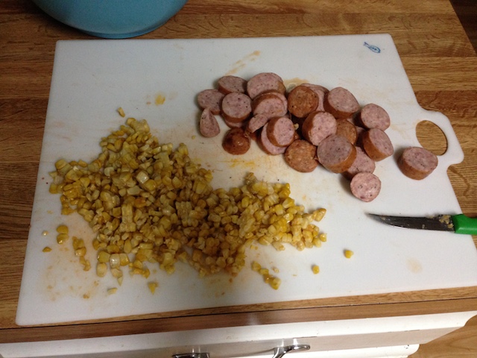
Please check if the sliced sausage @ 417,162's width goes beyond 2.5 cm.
yep
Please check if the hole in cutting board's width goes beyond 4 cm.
nope
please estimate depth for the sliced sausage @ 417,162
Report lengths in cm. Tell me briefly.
Approximately 60.6 cm.
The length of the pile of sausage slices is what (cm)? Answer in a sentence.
It's 23.7 cm long.
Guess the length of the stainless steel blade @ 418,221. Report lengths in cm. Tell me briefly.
Roughly 8.0 cm.
